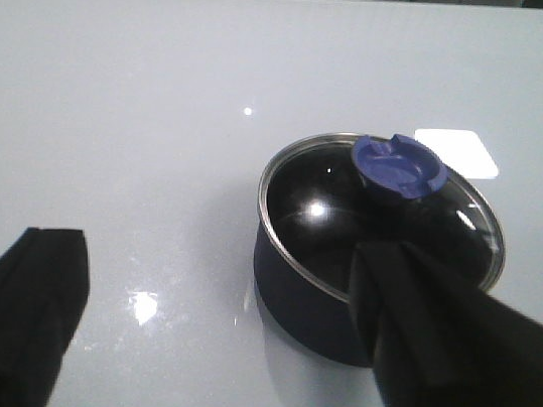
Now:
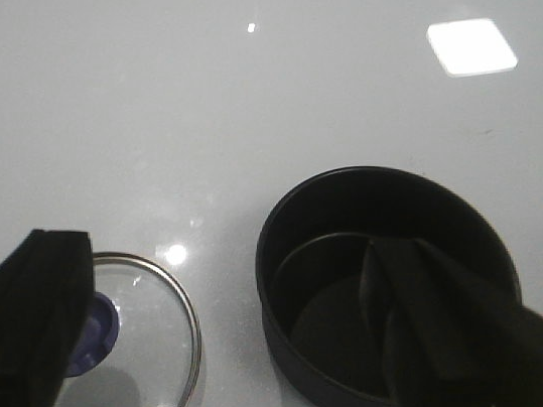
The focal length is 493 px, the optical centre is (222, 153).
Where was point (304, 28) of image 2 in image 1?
[312, 54]
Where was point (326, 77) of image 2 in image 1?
[329, 92]
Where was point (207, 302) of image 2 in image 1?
[201, 252]
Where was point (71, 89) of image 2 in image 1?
[94, 72]
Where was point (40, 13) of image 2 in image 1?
[74, 13]
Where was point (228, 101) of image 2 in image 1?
[238, 99]
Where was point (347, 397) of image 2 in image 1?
[333, 308]
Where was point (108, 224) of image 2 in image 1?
[115, 180]
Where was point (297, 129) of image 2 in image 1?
[299, 128]
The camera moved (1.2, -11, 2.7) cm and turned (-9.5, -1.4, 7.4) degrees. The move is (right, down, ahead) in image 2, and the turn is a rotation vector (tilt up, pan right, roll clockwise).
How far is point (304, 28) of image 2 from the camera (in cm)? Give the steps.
Same point in image 1: (312, 54)
Lens distortion: small
Without the rotation = (312, 54) rotated by (9.5, 1.4, -7.4) degrees = (310, -48)
Parallax in y = -48 - 28 = -76 px
Pixels from centre = -48 - 153 = -201 px
Depth = (focal length * move down - pixels from centre * move ahead) / parallax = (493 * (-11) - (-201) * 2.7) / (-76) = (-5423 - (-542.7)) / (-76) = -4880.3 / (-76) = 64.2 cm
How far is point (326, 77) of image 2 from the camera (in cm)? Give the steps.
Same point in image 1: (329, 92)
Lens distortion: small
Without the rotation = (329, 92) rotated by (9.5, 1.4, -7.4) degrees = (331, -9)
Parallax in y = -9 - 77 = -86 px
Pixels from centre = -9 - 153 = -162 px
Depth = (focal length * move down - pixels from centre * move ahead) / parallax = (493 * (-11) - (-162) * 2.7) / (-86) = (-5423 - (-437.4)) / (-86) = -4985.6 / (-86) = 58.0 cm
